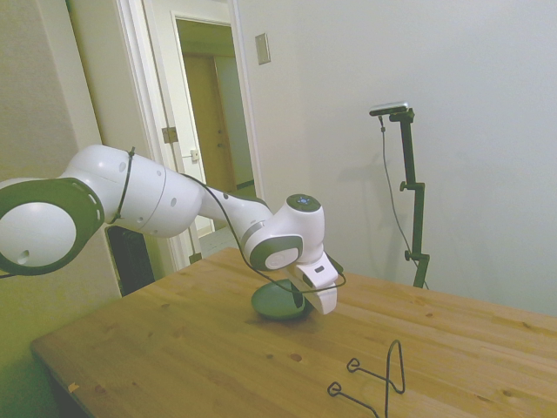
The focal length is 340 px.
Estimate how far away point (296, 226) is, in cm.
65.5
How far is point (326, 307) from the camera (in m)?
0.734
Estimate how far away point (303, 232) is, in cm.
66.4
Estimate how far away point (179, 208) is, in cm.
50.0
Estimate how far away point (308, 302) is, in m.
0.809
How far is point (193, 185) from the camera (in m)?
0.539
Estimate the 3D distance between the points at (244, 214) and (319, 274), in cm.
20.2
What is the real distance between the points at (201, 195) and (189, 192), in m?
0.033
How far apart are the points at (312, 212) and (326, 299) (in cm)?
20.0
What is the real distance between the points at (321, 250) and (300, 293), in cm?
19.0
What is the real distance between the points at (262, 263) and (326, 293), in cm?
16.9
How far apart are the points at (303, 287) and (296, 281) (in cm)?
2.8
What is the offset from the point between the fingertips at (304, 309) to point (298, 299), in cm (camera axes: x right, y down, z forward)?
-1.6, -2.8, -0.6
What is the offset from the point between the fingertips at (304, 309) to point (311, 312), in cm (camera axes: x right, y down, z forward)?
1.5, -0.3, -3.2
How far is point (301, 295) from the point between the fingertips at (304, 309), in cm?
3.8
